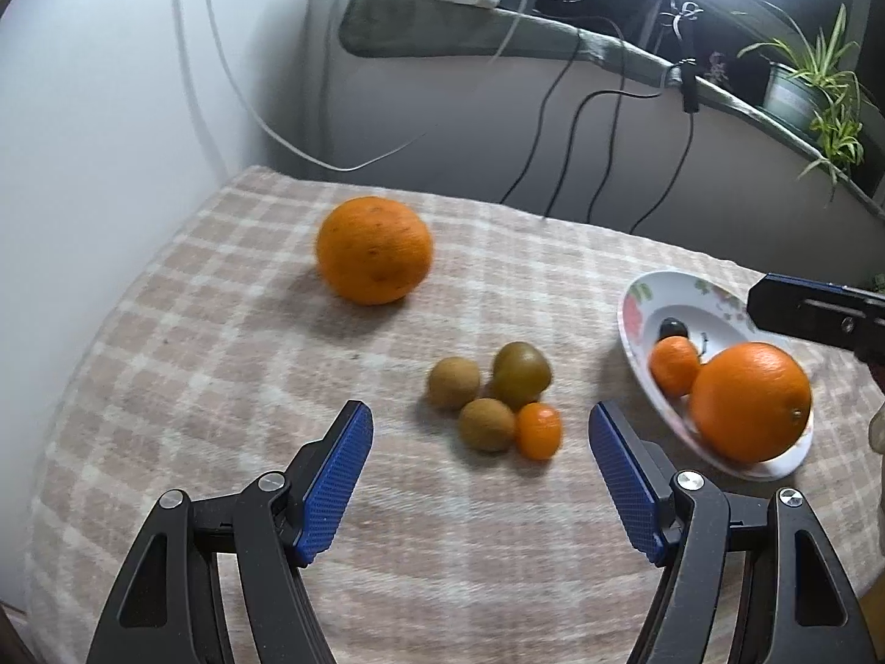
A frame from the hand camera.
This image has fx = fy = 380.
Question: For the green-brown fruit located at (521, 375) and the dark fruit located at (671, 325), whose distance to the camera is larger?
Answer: Of the green-brown fruit located at (521, 375) and the dark fruit located at (671, 325), the more distant from the viewpoint is the dark fruit.

